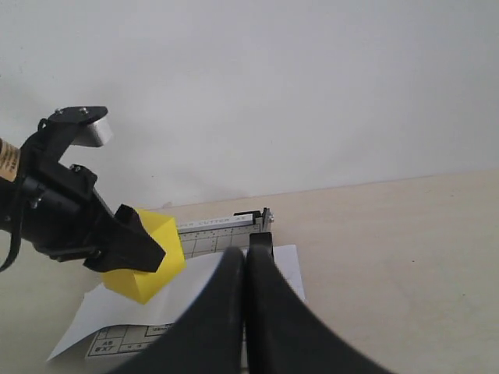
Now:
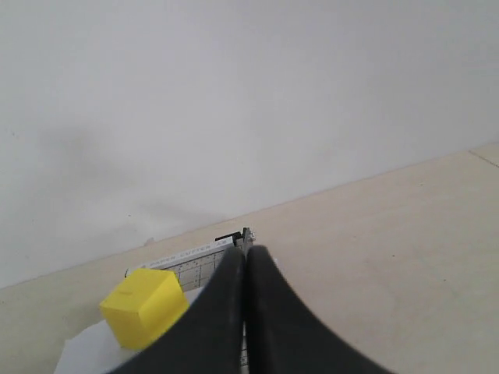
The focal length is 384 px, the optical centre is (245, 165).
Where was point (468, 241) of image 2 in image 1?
[493, 259]
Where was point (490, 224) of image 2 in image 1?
out of view
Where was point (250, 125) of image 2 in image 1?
[287, 106]
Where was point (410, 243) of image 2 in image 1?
[432, 251]
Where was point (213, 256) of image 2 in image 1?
[230, 230]
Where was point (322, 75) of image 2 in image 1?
[369, 67]
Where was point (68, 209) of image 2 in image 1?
[94, 160]
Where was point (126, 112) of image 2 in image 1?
[166, 74]
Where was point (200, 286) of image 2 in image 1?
[215, 256]
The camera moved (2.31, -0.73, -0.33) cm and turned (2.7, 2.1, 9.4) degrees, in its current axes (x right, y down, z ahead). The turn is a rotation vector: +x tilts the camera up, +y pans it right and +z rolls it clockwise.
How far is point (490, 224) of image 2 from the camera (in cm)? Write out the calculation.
Same point in image 1: out of view, so can't triangulate
Estimated depth ≈ 48.9 cm
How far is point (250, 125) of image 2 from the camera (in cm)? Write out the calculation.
Same point in image 1: (287, 106)
Lens distortion: small
Corrected for the turn = (287, 106) rotated by (-2.7, -2.1, -9.4) degrees = (264, 120)
Disparity in x = 264 - 250 = 14 px
Pixels from centre = 264 - 245 = 19 px
Depth = (focal length · move right - pixels from centre · move ahead) / disparity = (384 · 2.31 - 19 · (-0.33)) / 14 = (887.04 - (-6.27)) / 14 = 893.31 / 14 = 63.8 cm
